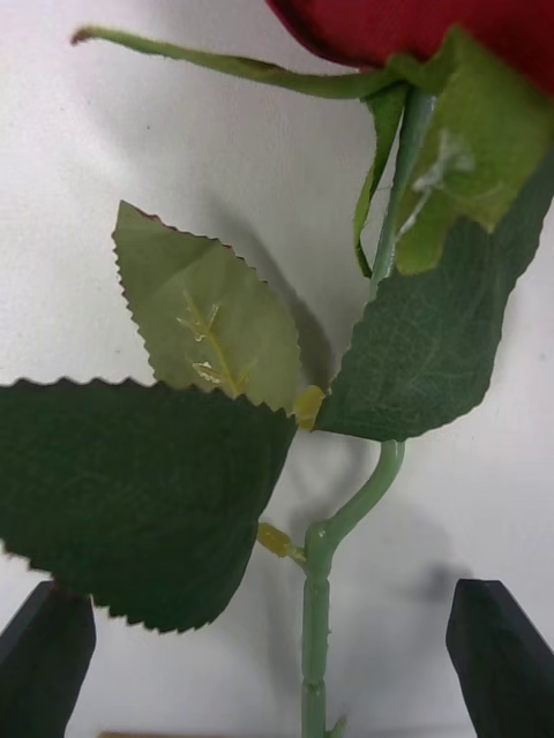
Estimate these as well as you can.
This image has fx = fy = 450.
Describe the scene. An artificial red rose lies on a pale, whitish surface, with only the lower edge of its bloom in view at the top right. Its green plastic stem bends partway down and carries serrated leaves, one of them showing its lighter underside. Two dark gripper fingers are visible at the lower left and lower right edges.
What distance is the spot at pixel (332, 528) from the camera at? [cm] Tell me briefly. I'd estimate 9.9 cm.
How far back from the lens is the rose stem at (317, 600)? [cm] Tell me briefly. I'd say 10.4 cm.
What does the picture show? It shows a close-up of an artificial red rose with a green stem and leaves on a pale surface, between two dark gripper fingers.
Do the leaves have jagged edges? Yes, the leaves have serrated edges.
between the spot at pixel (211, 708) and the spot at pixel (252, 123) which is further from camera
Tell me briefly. The spot at pixel (211, 708) sits farther back.
